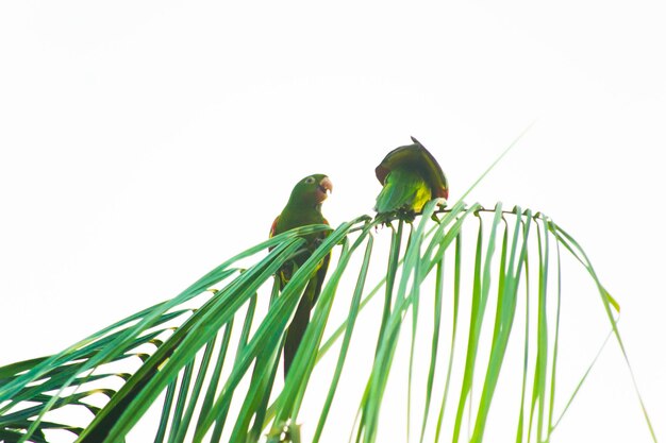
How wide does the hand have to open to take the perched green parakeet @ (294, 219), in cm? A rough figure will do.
approximately 10 cm
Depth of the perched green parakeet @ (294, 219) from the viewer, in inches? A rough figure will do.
approximately 70 in
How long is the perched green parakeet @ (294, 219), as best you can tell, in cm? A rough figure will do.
approximately 31 cm
